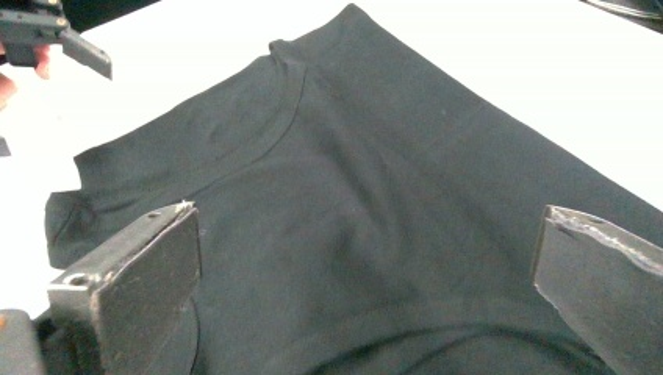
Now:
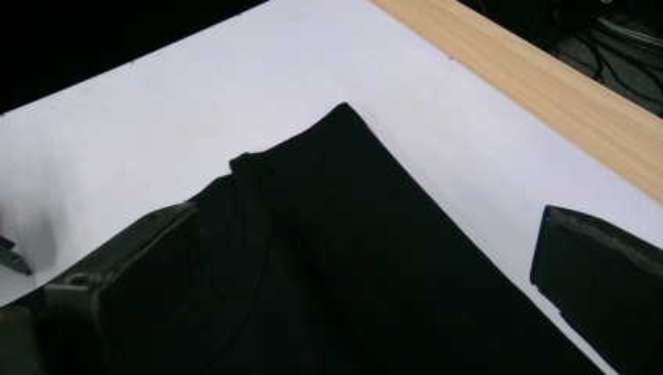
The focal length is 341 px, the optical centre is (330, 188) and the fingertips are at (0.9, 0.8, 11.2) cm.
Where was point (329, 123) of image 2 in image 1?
[342, 20]
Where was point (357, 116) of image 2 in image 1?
[365, 15]
